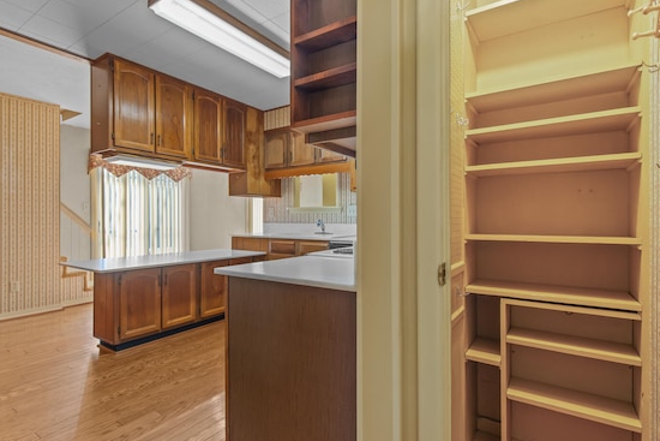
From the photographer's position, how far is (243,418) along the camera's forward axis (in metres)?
1.39

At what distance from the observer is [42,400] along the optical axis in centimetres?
212

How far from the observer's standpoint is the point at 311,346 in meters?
1.20

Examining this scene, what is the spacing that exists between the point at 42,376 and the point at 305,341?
2.56 meters

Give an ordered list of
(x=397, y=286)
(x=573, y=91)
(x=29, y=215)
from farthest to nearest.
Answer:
(x=29, y=215) → (x=573, y=91) → (x=397, y=286)

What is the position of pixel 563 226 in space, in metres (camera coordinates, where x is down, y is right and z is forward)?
(0.03, 1.13, 1.70)

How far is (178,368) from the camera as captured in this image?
2.64m

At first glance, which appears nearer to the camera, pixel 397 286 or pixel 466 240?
pixel 397 286

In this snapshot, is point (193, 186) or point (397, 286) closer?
point (397, 286)

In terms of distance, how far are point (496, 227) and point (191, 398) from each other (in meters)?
2.18

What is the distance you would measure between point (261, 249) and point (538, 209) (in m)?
3.48

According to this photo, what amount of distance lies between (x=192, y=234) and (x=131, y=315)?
137 inches

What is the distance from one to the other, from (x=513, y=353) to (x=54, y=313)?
512cm

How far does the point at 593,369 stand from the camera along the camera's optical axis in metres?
1.64

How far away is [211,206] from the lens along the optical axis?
5963 mm

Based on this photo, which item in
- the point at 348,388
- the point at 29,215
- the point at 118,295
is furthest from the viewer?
the point at 29,215

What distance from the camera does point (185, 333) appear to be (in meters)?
3.45

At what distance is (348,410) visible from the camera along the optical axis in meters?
1.11

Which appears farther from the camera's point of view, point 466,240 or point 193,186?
point 193,186

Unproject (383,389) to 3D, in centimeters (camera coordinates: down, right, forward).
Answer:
(46, 14, 93)

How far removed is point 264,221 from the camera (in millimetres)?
5230

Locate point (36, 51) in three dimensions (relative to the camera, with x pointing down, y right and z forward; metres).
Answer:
(-1.50, -2.61, 2.77)

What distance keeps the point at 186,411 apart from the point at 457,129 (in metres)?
2.20
